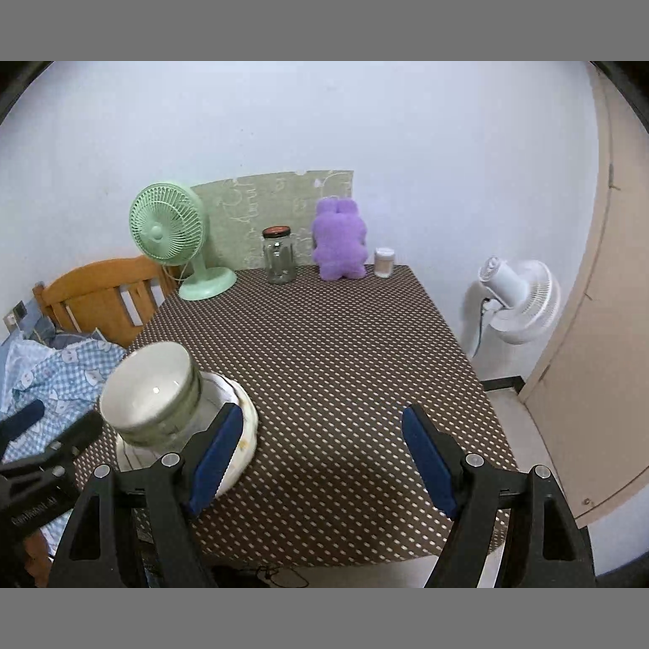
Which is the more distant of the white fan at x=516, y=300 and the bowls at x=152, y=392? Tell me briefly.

It would be the white fan.

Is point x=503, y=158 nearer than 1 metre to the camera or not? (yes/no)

yes

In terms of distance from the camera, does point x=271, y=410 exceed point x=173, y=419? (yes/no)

yes

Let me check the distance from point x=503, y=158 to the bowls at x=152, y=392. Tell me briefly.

The distance is about 1.019 metres.

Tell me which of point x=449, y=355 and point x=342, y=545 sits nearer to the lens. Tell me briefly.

Going with point x=342, y=545.

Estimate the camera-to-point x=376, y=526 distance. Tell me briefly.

Somewhere near 0.211 metres.

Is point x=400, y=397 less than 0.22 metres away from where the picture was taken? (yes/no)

no

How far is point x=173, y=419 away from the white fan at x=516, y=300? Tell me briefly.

About 0.832 metres apart.

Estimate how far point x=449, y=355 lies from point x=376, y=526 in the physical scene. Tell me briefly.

Best guess: 0.321 metres.

